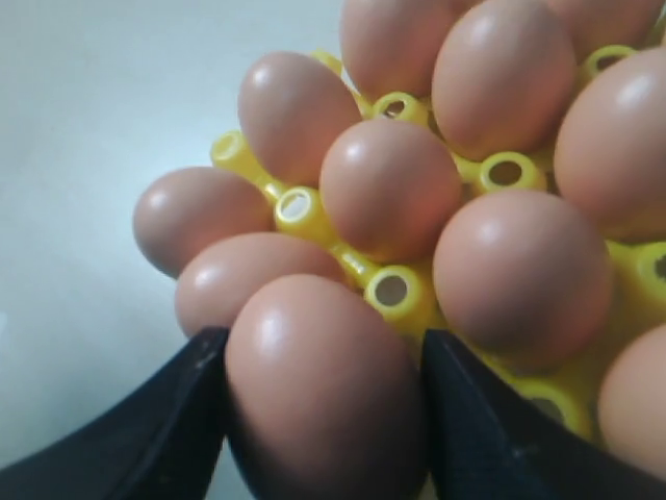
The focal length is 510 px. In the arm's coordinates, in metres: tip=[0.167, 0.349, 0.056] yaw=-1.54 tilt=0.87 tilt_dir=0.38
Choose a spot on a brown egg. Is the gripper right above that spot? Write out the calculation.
Brown egg: at (324, 391)
Spot straight below the gripper: (329, 365)
Error right in the picture ≈ 0.010 m
Error up in the picture ≈ -0.009 m
Picture right, in the arm's axes = (cos(yaw), sin(yaw)) = (cos(-1.54), sin(-1.54)) = (0.031, -1.000)
Picture up, in the arm's axes = (-sin(yaw), cos(yaw)) = (1.000, 0.031)
Move = error right * picture right + error up * picture up = 0.010 * (0.031, -1.000) + (-0.009) * (1.000, 0.031) = (-0.009, -0.010) m
Target = tip + move = (0.167, 0.349) + (-0.009, -0.010) = (0.158, 0.339) m
Length of the move = sqrt((-0.009)^2 + (-0.010)^2) = 0.013 m
Lined up (within 0.02 m)? 0.013 < 0.02, so yes
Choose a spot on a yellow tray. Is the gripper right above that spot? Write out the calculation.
Yellow tray: at (392, 291)
Spot straight below the gripper: (329, 365)
Error right in the picture ≈ 0.010 m
Error up in the picture ≈ 0.026 m
Picture right, in the arm's axes = (cos(yaw), sin(yaw)) = (cos(-1.54), sin(-1.54)) = (0.031, -1.000)
Picture up, in the arm's axes = (-sin(yaw), cos(yaw)) = (1.000, 0.031)
Move = error right * picture right + error up * picture up = 0.010 * (0.031, -1.000) + 0.026 * (1.000, 0.031) = (0.026, -0.009) m
Target = tip + move = (0.167, 0.349) + (0.026, -0.009) = (0.193, 0.340) m
Length of the move = sqrt(0.026^2 + (-0.009)^2) = 0.028 m
Lined up (within 0.02 m)? 0.028 >= 0.02, so no
